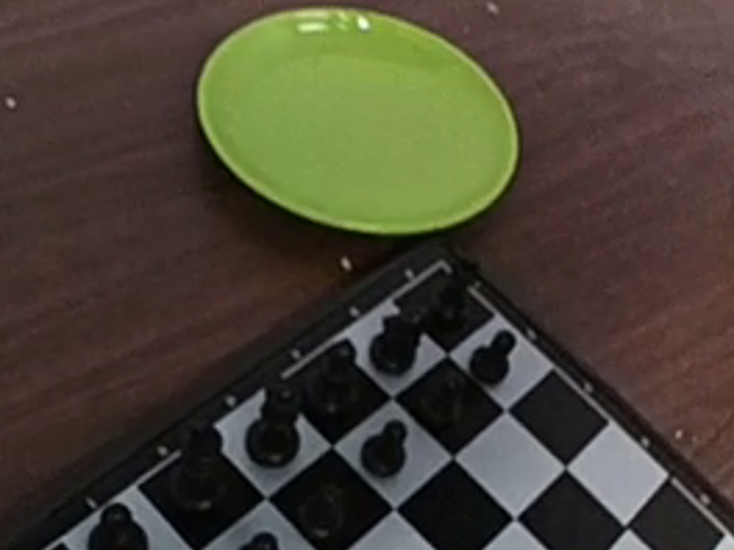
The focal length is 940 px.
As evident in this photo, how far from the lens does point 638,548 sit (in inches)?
12.86

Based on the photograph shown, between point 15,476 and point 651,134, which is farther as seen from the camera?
point 651,134

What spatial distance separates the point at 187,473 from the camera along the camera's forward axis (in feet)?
0.994

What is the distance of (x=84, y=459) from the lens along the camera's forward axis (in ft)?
1.054

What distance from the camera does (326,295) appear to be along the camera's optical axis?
0.387 m

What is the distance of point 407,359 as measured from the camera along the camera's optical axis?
0.351 m

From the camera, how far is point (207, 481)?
0.991ft

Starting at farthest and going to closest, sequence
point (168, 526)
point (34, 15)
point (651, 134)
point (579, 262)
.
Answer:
1. point (651, 134)
2. point (34, 15)
3. point (579, 262)
4. point (168, 526)

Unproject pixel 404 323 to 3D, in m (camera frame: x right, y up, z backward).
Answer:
(0.014, -0.018, -0.342)

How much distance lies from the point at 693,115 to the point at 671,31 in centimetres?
8.1

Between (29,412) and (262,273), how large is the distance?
0.113 metres

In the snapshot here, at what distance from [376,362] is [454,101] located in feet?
0.559

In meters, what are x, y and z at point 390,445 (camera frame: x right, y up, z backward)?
(0.008, -0.060, -0.326)

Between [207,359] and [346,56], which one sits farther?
[346,56]

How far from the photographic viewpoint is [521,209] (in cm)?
44.2

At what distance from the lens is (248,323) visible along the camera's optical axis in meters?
0.370

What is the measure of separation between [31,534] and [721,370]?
0.303 m

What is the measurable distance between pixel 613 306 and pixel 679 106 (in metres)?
0.172

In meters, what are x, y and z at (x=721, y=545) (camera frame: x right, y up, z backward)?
(0.139, -0.102, -0.335)

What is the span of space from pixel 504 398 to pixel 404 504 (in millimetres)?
63

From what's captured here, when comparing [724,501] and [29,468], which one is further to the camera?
[724,501]

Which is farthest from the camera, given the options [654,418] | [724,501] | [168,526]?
[654,418]

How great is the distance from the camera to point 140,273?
37.5 cm
